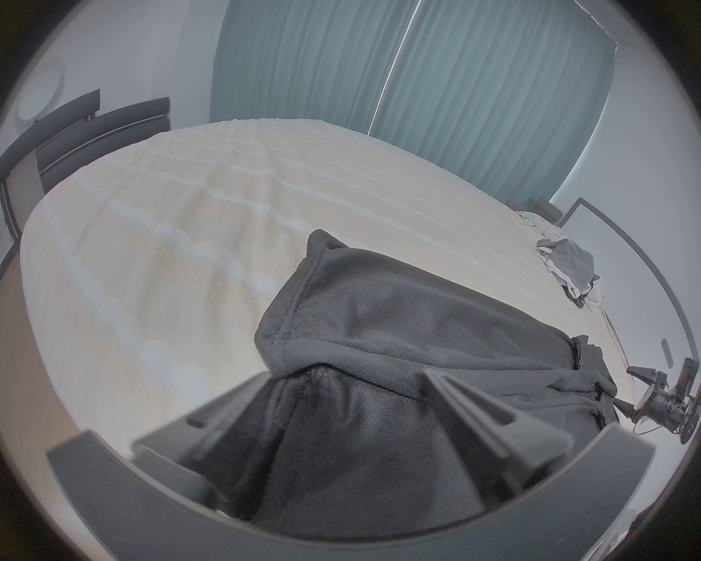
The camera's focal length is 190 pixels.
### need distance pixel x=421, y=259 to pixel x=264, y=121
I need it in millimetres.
813 mm.

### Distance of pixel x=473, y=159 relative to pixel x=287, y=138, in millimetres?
1494 mm.

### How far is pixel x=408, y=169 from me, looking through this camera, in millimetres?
532 mm.

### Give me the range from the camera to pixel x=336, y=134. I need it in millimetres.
658 mm.

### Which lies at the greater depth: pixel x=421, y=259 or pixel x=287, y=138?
Pixel x=287, y=138.

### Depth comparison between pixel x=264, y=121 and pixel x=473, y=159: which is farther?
Pixel x=473, y=159.

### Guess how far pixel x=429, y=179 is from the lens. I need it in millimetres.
532 mm.

